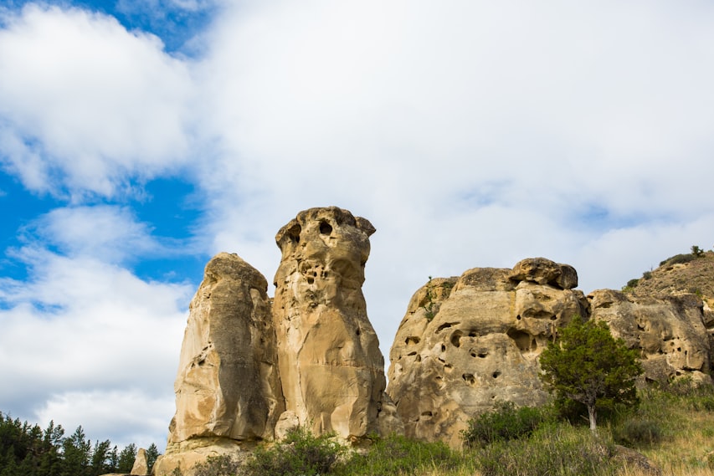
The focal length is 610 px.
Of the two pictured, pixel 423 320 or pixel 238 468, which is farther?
pixel 423 320

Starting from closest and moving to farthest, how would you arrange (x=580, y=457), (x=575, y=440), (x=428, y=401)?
(x=580, y=457), (x=575, y=440), (x=428, y=401)

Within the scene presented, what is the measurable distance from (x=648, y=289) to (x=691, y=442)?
126 feet

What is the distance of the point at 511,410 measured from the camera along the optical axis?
21311mm

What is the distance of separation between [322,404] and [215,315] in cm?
429

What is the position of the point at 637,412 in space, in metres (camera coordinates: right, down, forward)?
(9.73, 6.05, 20.97)

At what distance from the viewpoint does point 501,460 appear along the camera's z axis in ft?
44.0

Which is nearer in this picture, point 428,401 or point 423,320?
point 428,401

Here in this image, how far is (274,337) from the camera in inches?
792

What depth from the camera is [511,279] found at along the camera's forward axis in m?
28.5

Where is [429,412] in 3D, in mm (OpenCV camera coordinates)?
(2799, 6701, 23345)

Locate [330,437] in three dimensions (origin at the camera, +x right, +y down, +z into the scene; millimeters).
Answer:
(-759, 5672, 17236)

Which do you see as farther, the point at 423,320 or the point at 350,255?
the point at 423,320

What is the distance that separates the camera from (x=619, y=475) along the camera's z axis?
36.6 ft

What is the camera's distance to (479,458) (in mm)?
14080

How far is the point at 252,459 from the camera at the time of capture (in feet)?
53.1

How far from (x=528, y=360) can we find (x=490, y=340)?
5.56ft

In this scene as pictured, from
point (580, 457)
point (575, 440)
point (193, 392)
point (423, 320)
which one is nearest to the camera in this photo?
point (580, 457)

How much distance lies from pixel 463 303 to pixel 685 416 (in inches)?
378

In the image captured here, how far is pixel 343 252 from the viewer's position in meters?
20.5

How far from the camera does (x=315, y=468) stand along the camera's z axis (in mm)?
15161

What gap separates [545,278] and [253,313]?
14.3 m

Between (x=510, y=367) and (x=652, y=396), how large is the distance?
6046mm
